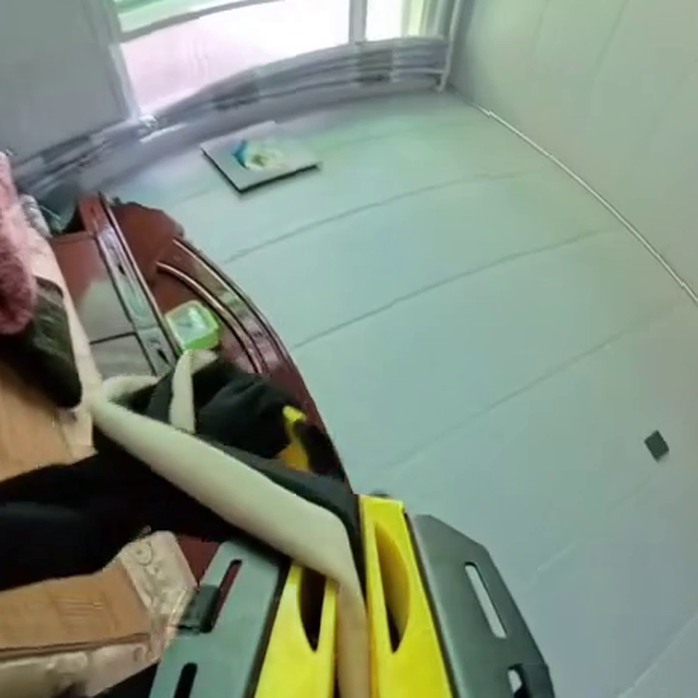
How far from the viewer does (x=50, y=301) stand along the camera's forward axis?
105.1 cm

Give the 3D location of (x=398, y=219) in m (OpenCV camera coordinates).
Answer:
(0.237, -0.656, 2.167)

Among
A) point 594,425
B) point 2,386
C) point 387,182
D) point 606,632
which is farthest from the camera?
point 387,182

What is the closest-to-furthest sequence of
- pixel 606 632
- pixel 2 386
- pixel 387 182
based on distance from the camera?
pixel 2 386
pixel 606 632
pixel 387 182

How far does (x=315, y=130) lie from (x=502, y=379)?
2001 mm

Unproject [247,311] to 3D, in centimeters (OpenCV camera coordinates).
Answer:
(-39.4, -15.7, 169.0)

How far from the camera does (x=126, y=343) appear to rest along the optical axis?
136.5 cm

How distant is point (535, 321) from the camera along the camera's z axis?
73.02 inches

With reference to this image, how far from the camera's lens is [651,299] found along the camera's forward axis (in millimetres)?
2046

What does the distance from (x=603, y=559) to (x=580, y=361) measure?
0.854 metres

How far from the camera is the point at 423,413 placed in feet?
5.110

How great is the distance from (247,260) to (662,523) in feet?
6.948

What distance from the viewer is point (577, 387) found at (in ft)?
5.493

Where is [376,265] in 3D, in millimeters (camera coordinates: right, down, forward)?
(123, -383, 1973)

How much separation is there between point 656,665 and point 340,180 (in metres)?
2.707

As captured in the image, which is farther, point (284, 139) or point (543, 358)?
point (284, 139)

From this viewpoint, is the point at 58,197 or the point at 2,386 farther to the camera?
the point at 58,197

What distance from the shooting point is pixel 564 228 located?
7.458 feet

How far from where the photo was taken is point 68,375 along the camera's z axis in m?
0.936

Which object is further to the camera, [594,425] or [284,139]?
[284,139]

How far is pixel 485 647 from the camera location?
0.207 feet

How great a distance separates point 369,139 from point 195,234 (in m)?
1.250

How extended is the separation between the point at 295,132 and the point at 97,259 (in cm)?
155.4
